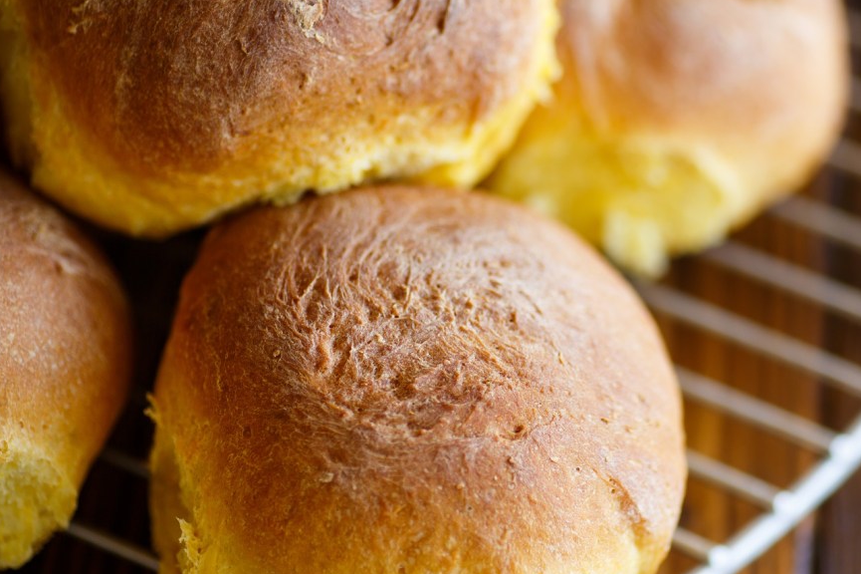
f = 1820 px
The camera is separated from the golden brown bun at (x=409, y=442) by 26.8 cm.
